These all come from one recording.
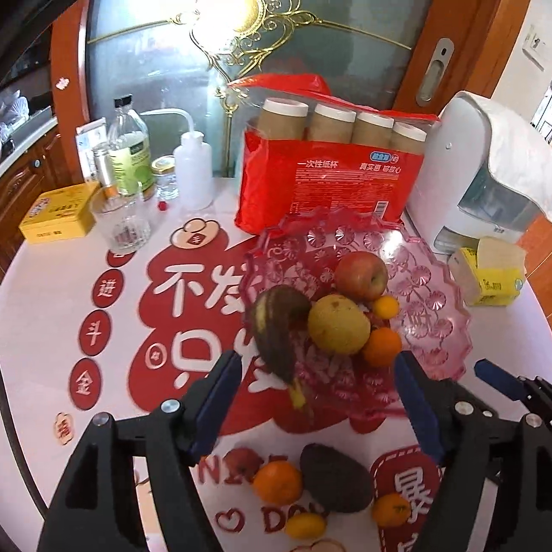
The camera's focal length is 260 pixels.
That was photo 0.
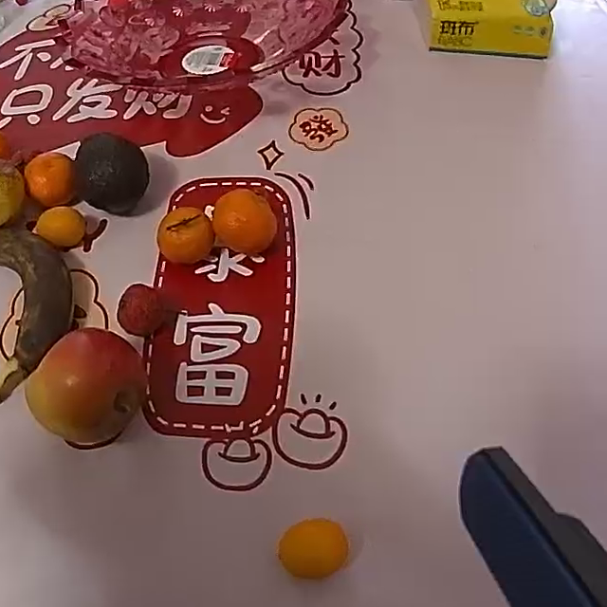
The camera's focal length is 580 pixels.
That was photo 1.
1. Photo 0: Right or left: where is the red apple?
right
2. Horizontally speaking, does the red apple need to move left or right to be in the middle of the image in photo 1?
right
